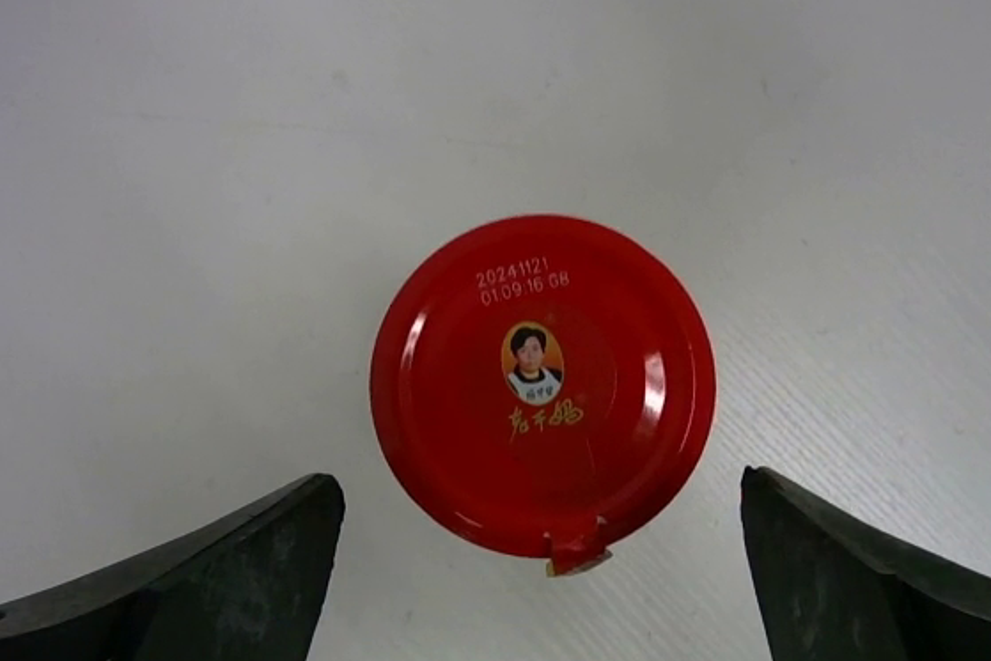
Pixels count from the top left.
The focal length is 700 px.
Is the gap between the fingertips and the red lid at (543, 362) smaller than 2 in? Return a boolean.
True

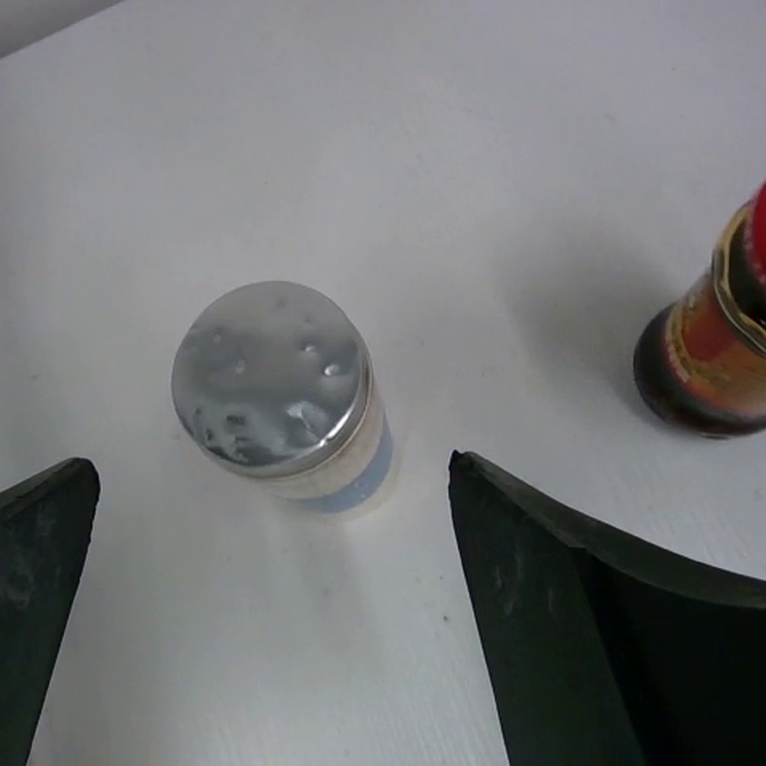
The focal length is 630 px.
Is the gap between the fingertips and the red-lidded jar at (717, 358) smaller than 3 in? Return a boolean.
False

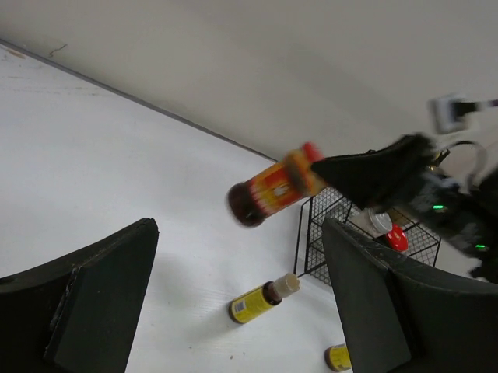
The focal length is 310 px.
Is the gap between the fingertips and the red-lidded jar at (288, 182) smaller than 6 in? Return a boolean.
False

